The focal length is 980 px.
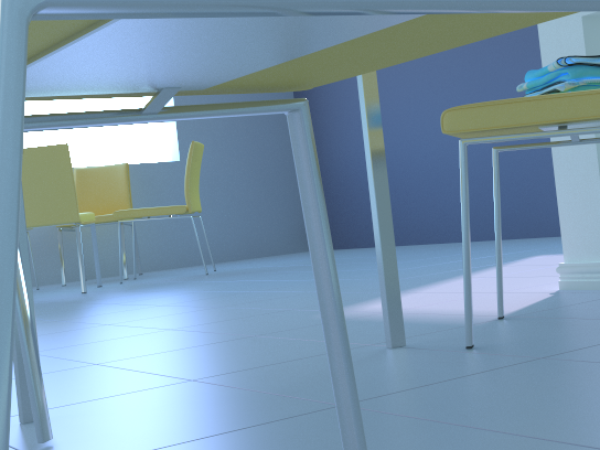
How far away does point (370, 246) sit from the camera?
256 inches

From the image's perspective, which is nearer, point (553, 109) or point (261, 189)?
point (553, 109)

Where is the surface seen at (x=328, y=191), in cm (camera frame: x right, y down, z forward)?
(19, -24, 683)

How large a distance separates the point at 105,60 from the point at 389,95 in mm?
5742

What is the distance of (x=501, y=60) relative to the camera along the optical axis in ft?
17.7

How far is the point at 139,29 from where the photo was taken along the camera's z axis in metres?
0.46

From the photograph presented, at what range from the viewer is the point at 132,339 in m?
2.23

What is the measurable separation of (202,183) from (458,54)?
77.5 inches

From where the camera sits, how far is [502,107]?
1508 millimetres

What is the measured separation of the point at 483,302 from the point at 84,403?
1.10 m

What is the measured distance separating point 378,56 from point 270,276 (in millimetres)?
3623

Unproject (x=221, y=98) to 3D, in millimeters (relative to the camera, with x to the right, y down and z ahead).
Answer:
(-546, -873, 6727)

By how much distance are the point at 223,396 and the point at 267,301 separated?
5.12 ft

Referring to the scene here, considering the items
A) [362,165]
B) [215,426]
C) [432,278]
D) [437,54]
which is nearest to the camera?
[215,426]

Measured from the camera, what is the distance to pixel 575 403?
1.08 m

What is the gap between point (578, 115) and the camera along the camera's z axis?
1476 mm

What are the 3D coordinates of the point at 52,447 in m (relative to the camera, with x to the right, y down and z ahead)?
(-0.28, 0.26, 1.12)

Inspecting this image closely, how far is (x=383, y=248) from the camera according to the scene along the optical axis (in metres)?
1.64

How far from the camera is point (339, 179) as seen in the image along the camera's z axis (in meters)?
6.71

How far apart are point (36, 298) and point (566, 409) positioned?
377 cm

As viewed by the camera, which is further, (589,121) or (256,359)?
(256,359)

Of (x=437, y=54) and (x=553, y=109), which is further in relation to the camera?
(x=437, y=54)

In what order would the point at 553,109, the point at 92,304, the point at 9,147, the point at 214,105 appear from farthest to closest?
the point at 92,304
the point at 553,109
the point at 214,105
the point at 9,147
